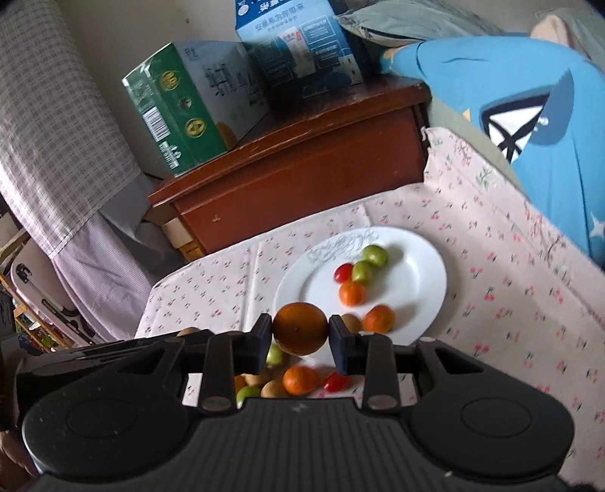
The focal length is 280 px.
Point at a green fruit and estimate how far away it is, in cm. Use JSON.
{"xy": [373, 253], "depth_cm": 32.6}
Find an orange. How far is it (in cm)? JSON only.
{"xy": [299, 325], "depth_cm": 13.5}
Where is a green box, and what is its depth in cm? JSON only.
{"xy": [196, 94], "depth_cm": 34.1}
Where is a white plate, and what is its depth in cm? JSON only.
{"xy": [410, 284], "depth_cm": 29.7}
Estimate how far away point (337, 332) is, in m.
0.113
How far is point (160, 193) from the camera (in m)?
0.439
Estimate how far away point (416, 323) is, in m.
0.250
